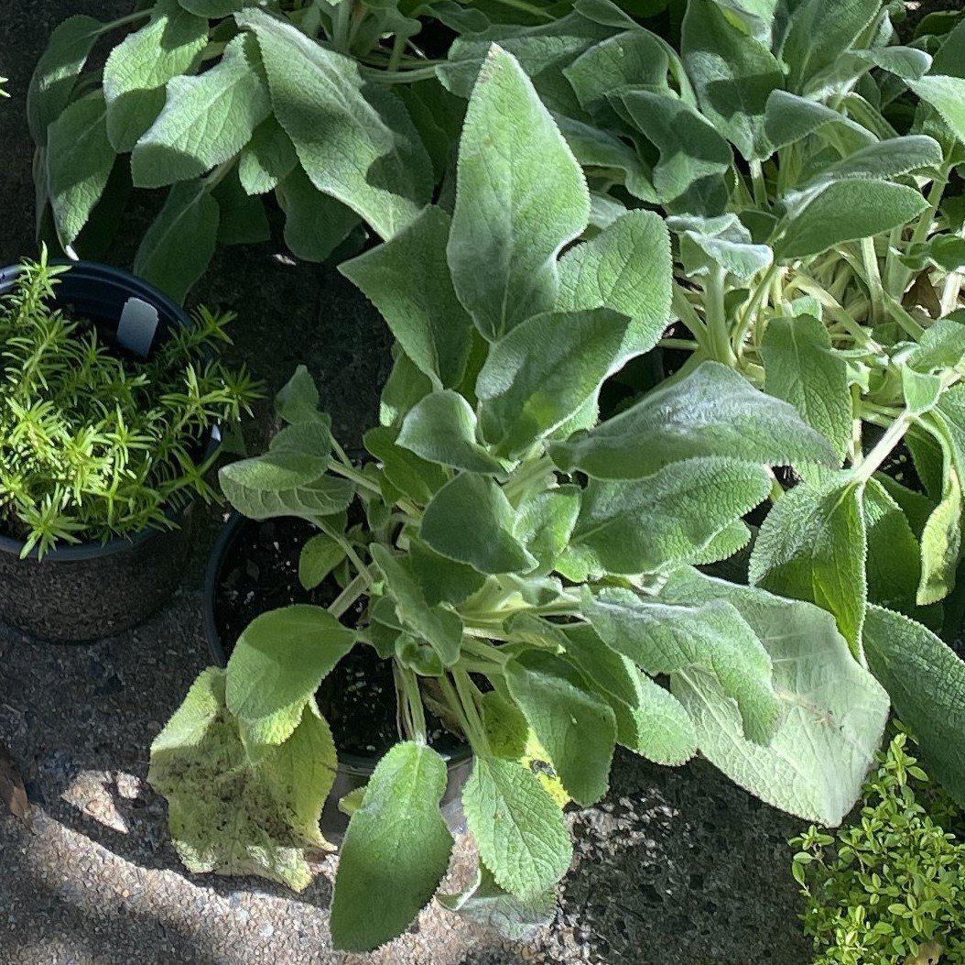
[request] Quick check: width of the large textured leaf at 513,199?
[reply] Approximately 2.3 inches.
[request] Please, the length of the black plastic pot at 349,762?
[reply] That's around 7.5 inches.
[request] how wide the lamb's ear plant at 515,566 is?
[reply] Just about 15.0 inches.
